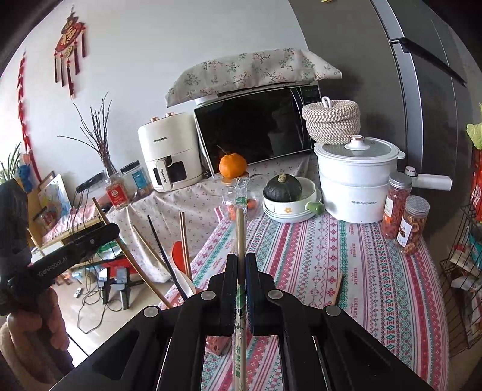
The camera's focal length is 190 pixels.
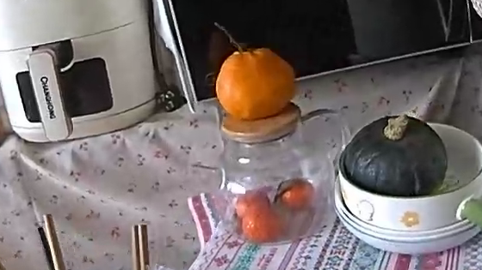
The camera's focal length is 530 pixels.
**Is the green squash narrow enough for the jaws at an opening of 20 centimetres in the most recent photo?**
yes

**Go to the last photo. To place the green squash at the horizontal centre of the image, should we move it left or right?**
left

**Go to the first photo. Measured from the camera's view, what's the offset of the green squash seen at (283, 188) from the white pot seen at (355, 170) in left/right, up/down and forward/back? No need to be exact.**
left 13 centimetres, down 3 centimetres, forward 14 centimetres

